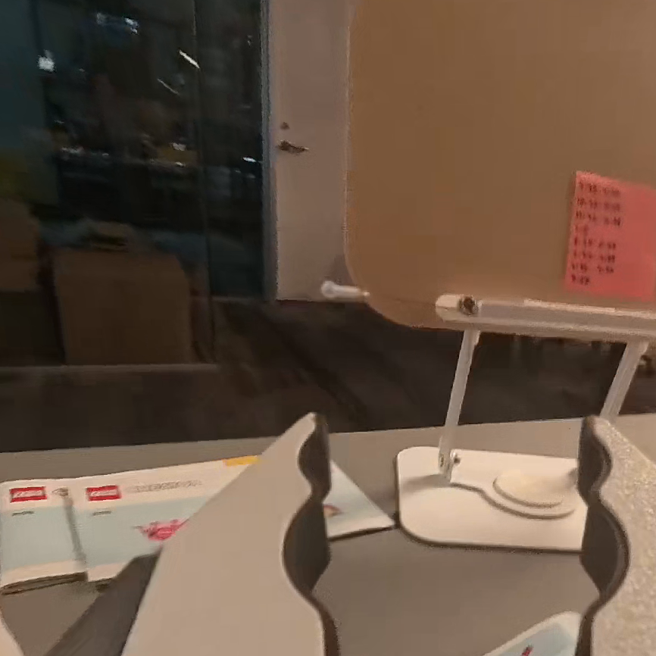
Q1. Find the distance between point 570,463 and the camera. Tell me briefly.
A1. Looks like 54.7 centimeters.

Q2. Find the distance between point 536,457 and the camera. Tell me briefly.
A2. Looks like 55.5 centimeters.

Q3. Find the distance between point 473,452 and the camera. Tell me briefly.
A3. Looks like 56.0 centimeters.

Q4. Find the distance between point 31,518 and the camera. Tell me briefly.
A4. Looks like 42.7 centimeters.

